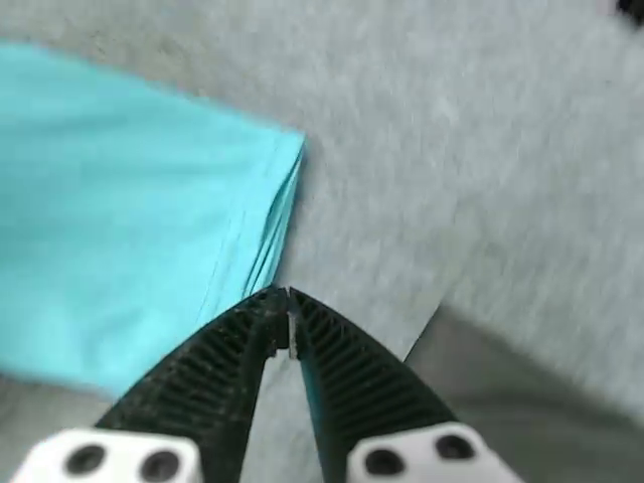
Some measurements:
What's the range from the camera to the spot at pixel (485, 456)?
Answer: 2.9 inches
If you stretched a string from the spot at pixel (502, 394) straight to the spot at pixel (593, 391), how long would it be?
Answer: 2.8 inches
In this picture, how far from the camera is the spot at pixel (419, 358)?
Answer: 10.0 inches
How far is the spot at pixel (500, 416) from where the picture was taken?
Answer: 10.1 inches
